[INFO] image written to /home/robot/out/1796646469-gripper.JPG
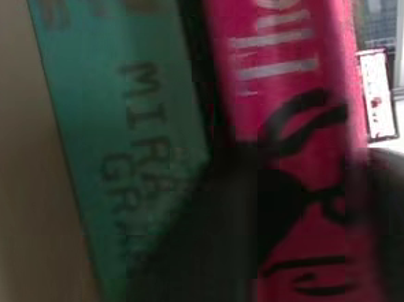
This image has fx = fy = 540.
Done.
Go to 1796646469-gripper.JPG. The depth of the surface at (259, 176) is 3.7 inches.
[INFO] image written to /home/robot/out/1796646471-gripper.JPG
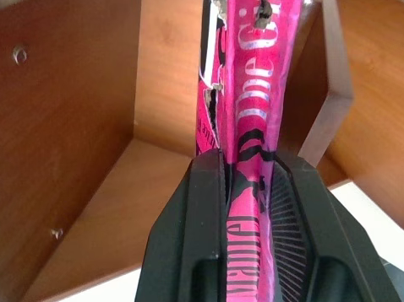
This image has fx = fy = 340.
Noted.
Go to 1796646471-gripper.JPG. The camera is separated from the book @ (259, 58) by 3.2 inches.
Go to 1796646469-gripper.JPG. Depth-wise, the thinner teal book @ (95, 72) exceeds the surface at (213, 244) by 1.7 inches.
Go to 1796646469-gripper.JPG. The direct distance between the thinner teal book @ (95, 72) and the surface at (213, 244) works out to 2.3 inches.
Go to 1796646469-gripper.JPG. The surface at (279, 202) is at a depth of 3.7 inches.
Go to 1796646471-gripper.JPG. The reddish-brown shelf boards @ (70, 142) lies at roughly 8.6 inches from the camera.
